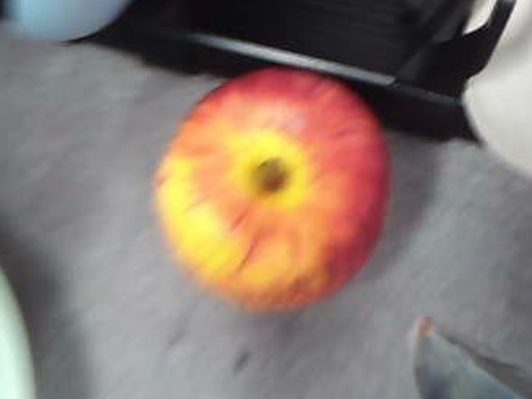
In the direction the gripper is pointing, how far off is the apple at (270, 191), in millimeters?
I'd say 72 millimeters.
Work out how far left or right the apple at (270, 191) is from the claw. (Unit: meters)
Should be 0.028 meters right.
